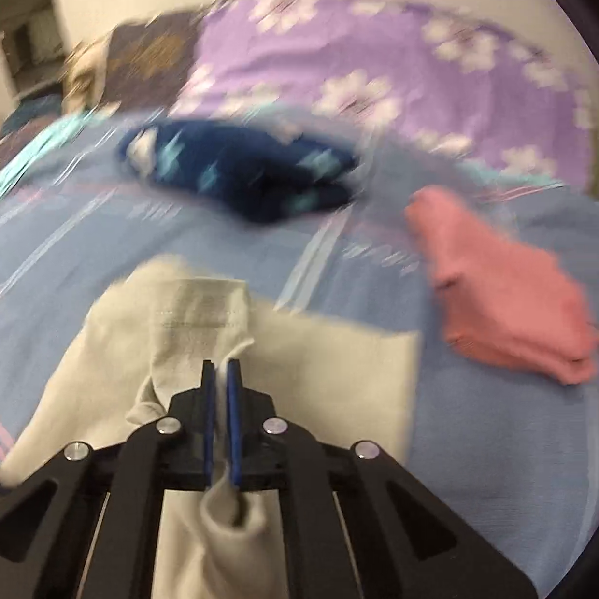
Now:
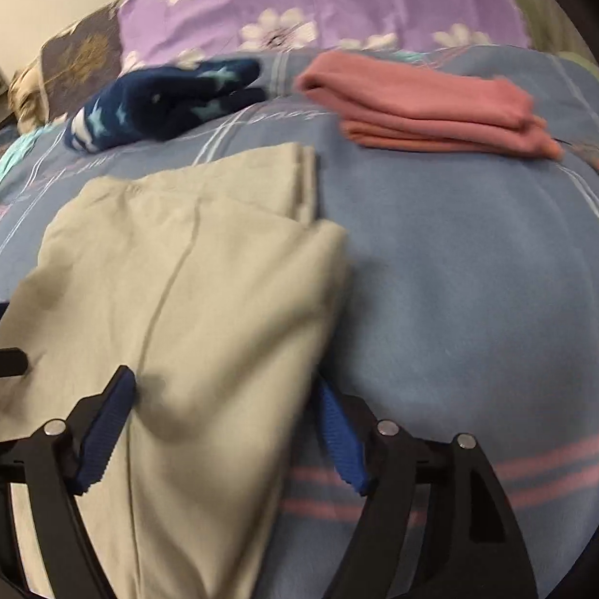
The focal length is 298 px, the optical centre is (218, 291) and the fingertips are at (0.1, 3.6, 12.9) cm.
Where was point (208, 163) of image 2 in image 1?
[310, 311]
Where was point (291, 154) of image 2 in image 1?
[403, 357]
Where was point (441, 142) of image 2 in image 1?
[517, 362]
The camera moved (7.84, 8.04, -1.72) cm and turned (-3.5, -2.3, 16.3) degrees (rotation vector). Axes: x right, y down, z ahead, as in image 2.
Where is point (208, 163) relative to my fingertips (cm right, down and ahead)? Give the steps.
In image 1: (310, 311)
Lens distortion: small
Without the rotation = (310, 311) rotated by (3.5, 2.3, -16.3) degrees = (323, 264)
Disparity in x = 323 - 208 = 115 px
Pixels from centre = 323 - 218 = 105 px
Depth = (focal length * move right - pixels from centre * move ahead) / disparity = (298 * 7.84 - 105 * (-1.72)) / 115 = (2336.32 - (-180.6)) / 115 = 2516.92 / 115 = 21.9 cm
Right of the camera ~ -0.8 cm
Down from the camera ~ -10.1 cm
Offset = (right, down, depth) - fingertips = (-0.8, -10.1, 21.9) - (0.1, 3.6, 12.9) = (-0.9, -13.7, 9.0) cm
If I closed now, would that point be between the fingertips? no
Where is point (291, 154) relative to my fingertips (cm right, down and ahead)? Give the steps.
In image 1: (403, 357)
Lens distortion: too large to triangulate
Estimated depth ~ 17.3 cm
Right of the camera ~ 4.6 cm
Down from the camera ~ -8.8 cm
Offset = (right, down, depth) - fingertips = (4.6, -8.8, 17.3) - (0.1, 3.6, 12.9) = (4.5, -12.4, 4.4) cm
If I closed now, would that point be between the fingertips? no
